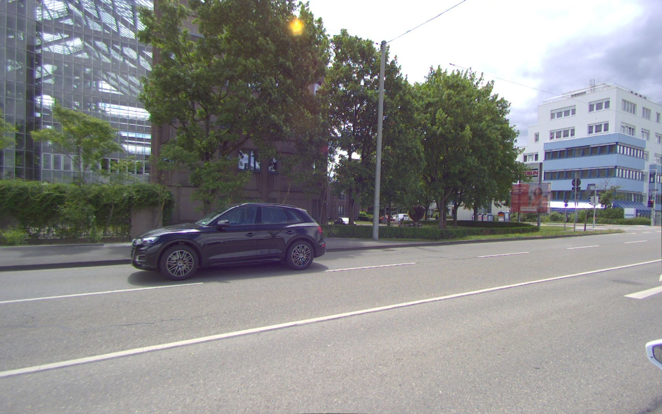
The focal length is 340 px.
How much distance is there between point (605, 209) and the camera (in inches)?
1891

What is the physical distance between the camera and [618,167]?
56.1m

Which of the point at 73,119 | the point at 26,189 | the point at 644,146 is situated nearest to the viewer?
the point at 73,119

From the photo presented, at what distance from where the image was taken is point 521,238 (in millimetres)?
17584

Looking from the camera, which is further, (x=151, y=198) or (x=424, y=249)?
(x=151, y=198)

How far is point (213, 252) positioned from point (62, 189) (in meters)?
9.61

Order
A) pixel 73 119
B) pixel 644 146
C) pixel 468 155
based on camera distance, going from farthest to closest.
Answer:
pixel 644 146, pixel 468 155, pixel 73 119

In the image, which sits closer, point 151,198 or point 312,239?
point 312,239

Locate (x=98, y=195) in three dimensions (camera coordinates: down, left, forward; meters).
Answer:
(-0.54, 9.38, 13.55)

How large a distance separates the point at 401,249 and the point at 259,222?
620 centimetres

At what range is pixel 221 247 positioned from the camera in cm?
766

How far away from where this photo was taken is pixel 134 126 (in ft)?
123

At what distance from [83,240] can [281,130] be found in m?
7.90

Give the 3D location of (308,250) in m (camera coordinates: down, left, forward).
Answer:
(1.03, 0.66, 8.76)

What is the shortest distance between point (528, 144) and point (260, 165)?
201ft

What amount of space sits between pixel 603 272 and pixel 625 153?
6534cm

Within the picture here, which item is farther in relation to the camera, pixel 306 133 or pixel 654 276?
pixel 306 133

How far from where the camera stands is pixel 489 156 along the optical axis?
2448 centimetres

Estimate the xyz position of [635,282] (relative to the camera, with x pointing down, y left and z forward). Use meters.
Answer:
(1.48, -6.44, 7.23)

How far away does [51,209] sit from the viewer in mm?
12919

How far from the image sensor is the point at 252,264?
356 inches

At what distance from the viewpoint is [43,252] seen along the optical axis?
9174 millimetres

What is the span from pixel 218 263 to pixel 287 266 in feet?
6.14
